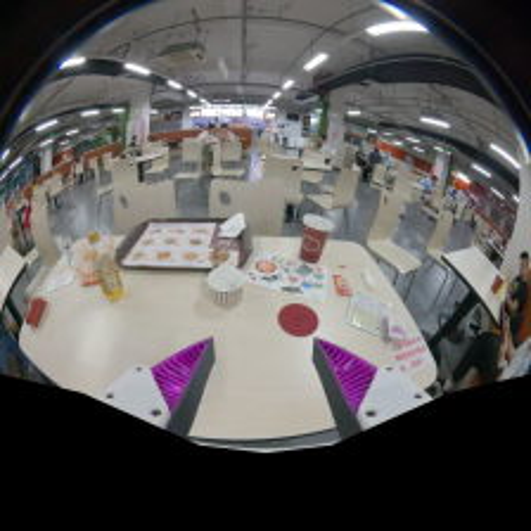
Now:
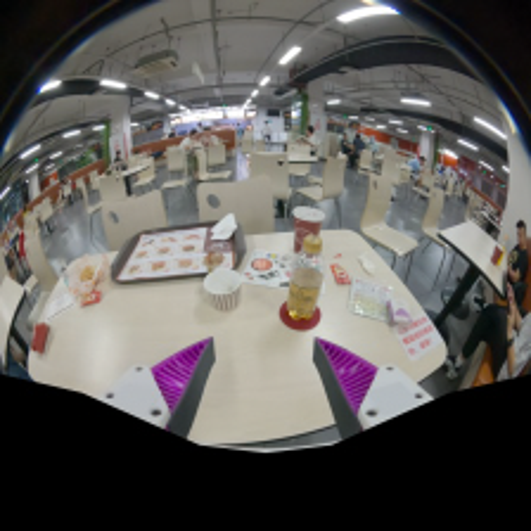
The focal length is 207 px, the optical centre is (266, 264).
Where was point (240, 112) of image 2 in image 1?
[260, 112]
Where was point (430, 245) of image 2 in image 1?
[432, 266]
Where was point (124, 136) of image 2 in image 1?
[142, 122]
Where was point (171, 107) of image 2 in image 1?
[192, 99]
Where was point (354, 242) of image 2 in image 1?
[358, 256]
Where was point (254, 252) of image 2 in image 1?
[260, 254]
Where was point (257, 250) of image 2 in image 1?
[263, 251]
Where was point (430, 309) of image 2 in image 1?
[425, 330]
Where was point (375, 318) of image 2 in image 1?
[371, 333]
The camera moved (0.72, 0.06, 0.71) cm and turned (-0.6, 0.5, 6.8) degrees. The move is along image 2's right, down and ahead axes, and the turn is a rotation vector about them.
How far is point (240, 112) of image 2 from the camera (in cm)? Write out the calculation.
Same point in image 1: (260, 112)
Lens distortion: too large to triangulate
Estimated depth: about 600.9 cm
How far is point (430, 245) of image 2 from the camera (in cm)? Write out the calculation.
Same point in image 1: (432, 266)
Lens distortion: too large to triangulate
Estimated depth: about 223.1 cm
